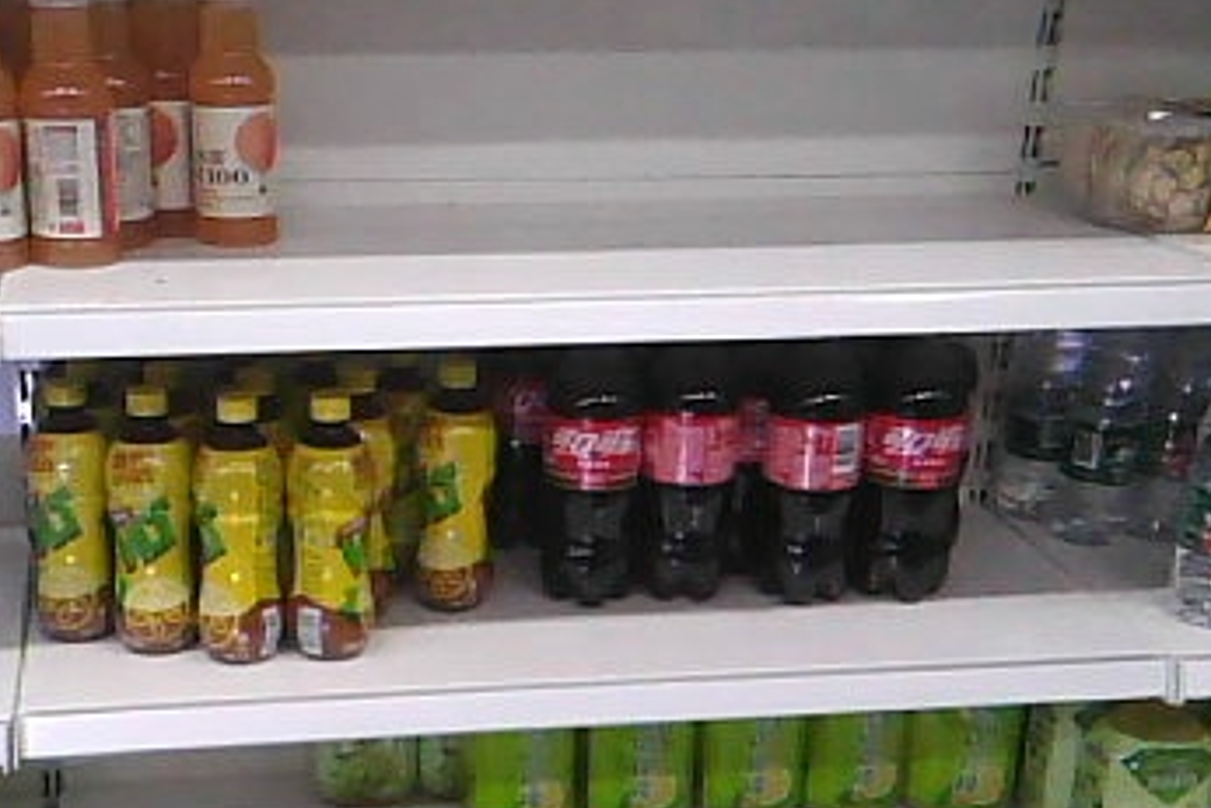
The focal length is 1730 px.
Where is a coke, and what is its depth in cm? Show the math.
Position in the image: (922, 383)
Opposite edges: (862, 461), (959, 474)
Span in pixels = sqrt((959 - 862)^2 + (474 - 461)^2) = 98 px
Real span ≈ 7.8 cm
Depth = focal length * real span / span in pixels = 1730 * 7.8 / 98 = 137.7 cm
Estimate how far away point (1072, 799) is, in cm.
152.0
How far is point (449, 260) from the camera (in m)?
1.287
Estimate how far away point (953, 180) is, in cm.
155.5
